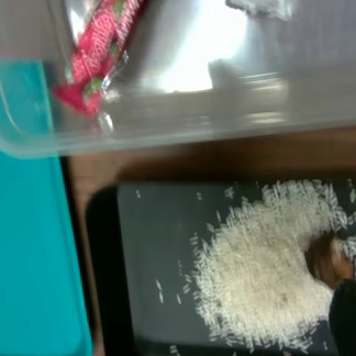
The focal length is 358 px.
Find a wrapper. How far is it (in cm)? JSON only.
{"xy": [108, 36], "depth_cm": 19.2}
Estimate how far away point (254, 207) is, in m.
0.253
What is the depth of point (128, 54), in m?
0.241
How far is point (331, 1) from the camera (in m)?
0.210
